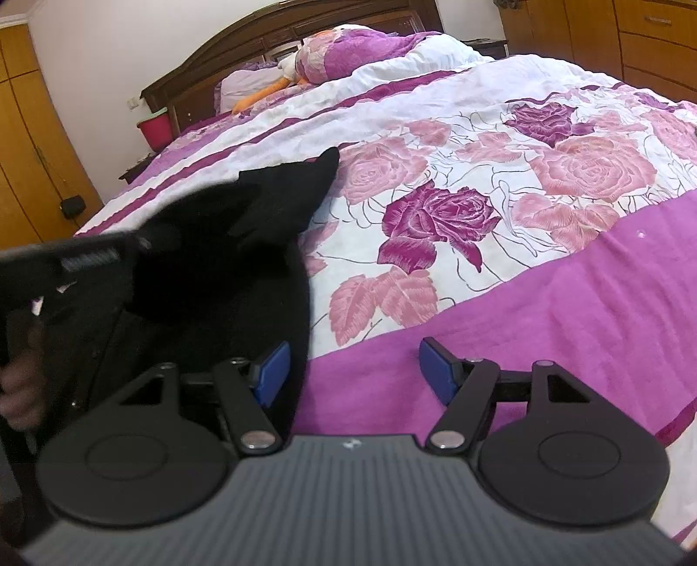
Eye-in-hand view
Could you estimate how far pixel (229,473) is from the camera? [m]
0.046 m.
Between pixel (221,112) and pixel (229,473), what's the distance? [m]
2.142 m.
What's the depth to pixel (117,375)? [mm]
182 mm.
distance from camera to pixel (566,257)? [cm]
16.9 cm.
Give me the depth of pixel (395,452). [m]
0.053 m.
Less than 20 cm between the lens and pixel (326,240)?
No.
